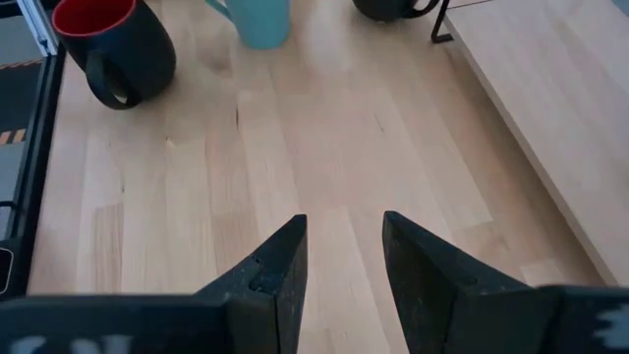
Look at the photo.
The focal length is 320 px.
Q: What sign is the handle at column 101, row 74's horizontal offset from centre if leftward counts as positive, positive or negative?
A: positive
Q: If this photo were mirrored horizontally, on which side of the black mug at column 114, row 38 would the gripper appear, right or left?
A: left
